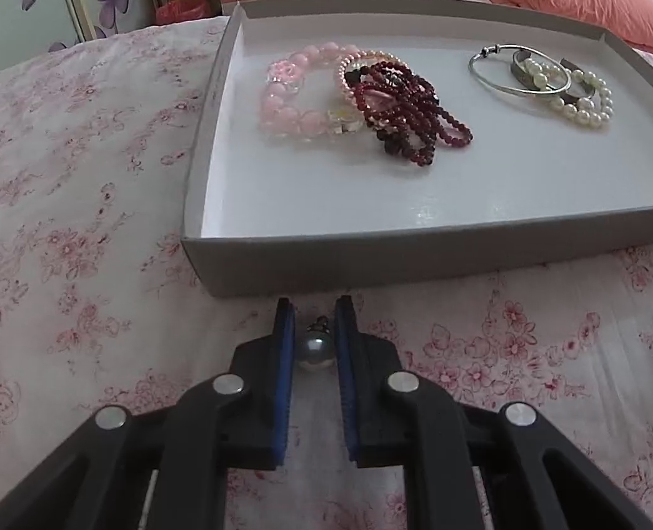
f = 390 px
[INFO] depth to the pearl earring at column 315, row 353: 121 mm
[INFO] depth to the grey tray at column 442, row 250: 118 mm
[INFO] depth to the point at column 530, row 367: 120 mm
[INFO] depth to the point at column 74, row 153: 182 mm
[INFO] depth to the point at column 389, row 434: 70 mm
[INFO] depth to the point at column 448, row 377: 120 mm
